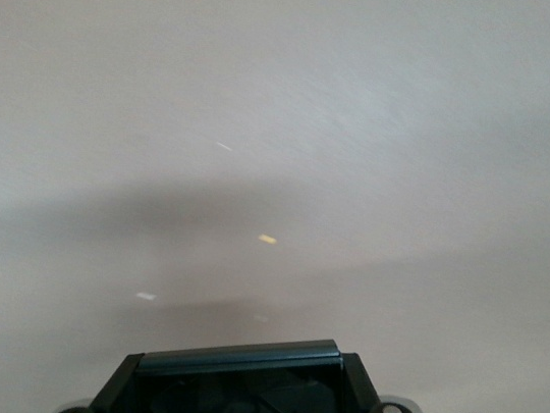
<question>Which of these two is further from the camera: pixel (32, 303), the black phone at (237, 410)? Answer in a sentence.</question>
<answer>Pixel (32, 303) is farther.</answer>
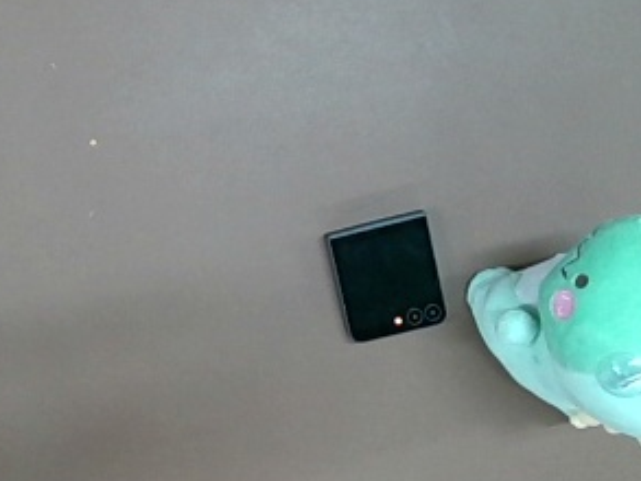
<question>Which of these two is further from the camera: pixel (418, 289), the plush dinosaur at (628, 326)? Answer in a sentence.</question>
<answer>Pixel (418, 289) is farther.</answer>
